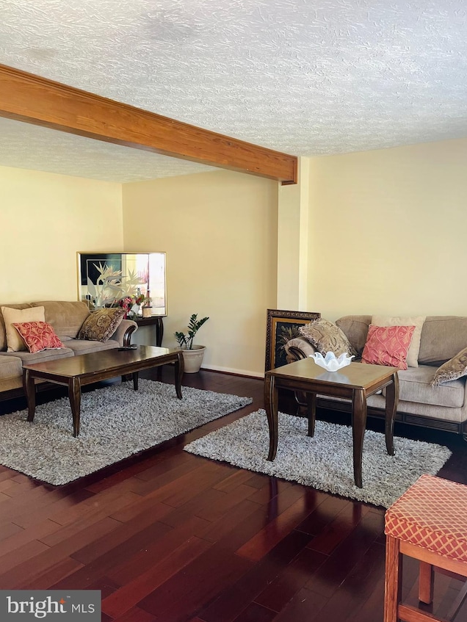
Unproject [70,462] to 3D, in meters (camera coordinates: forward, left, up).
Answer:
(3.31, 1.10, -1.03)

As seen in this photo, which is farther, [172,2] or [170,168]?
[170,168]

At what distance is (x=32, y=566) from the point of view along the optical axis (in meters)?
2.22

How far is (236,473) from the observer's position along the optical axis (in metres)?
3.17

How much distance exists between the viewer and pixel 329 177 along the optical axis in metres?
5.04

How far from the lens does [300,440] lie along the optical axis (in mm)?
3639

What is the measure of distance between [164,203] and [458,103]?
13.1ft

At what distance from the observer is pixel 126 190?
684 cm

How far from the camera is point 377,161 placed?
4.75 meters

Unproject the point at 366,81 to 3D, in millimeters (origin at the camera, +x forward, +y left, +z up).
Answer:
(2889, -787, 1365)

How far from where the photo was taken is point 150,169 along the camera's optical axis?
5765 mm

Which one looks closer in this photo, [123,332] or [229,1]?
[229,1]

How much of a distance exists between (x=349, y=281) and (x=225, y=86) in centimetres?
264

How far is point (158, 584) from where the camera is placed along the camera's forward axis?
6.89ft

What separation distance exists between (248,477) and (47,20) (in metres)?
2.68

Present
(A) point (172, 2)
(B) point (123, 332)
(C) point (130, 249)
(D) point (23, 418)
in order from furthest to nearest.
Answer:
(C) point (130, 249) > (B) point (123, 332) > (D) point (23, 418) > (A) point (172, 2)

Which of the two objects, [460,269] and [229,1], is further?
[460,269]

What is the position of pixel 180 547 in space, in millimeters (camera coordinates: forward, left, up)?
(2377, 256, -1153)

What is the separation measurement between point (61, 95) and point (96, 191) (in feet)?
12.1

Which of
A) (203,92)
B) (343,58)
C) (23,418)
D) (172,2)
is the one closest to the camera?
(172,2)

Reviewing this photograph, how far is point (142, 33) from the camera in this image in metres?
2.24

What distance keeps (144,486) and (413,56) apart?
2.88 metres

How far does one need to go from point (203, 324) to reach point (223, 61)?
13.1ft
